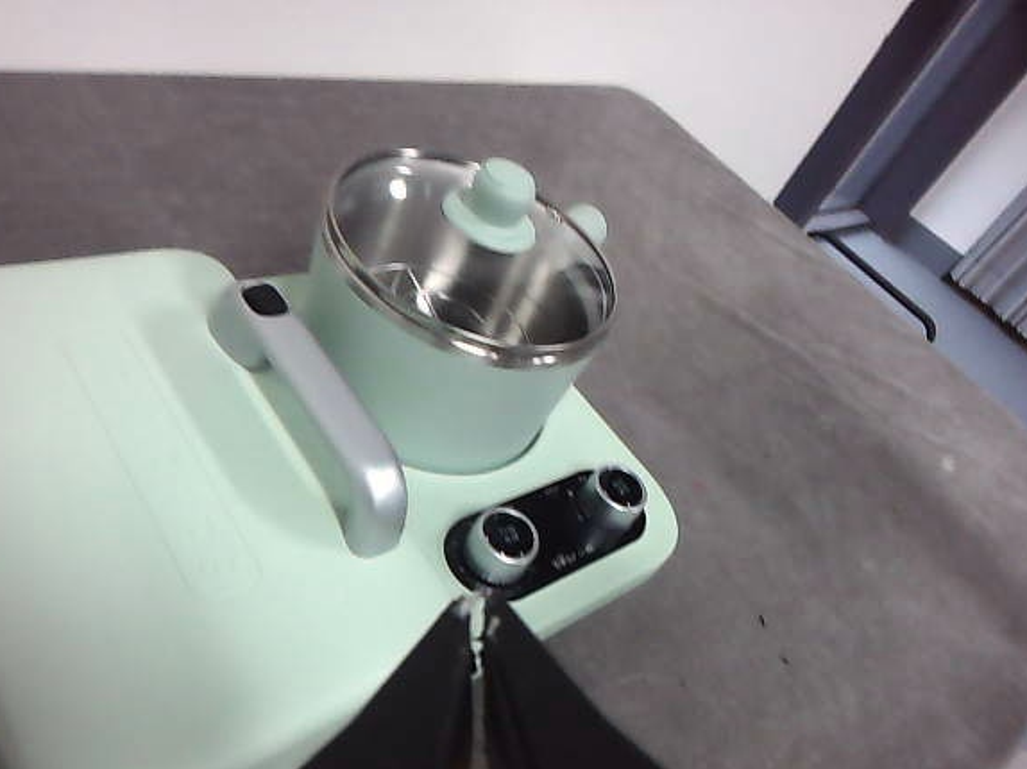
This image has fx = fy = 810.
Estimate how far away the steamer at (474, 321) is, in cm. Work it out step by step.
Physical size ~ 14.1 cm
Endpoints: (320, 233), (574, 378)
Size in the image = sqrt((574 - 320)**2 + (378 - 233)**2) = 292 px
Depth = focal length * physical size / size in the image = 810 * 14.1 / 292 = 39.1 cm
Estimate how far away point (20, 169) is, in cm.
54.3
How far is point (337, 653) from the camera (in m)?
0.30
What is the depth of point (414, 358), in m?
0.37
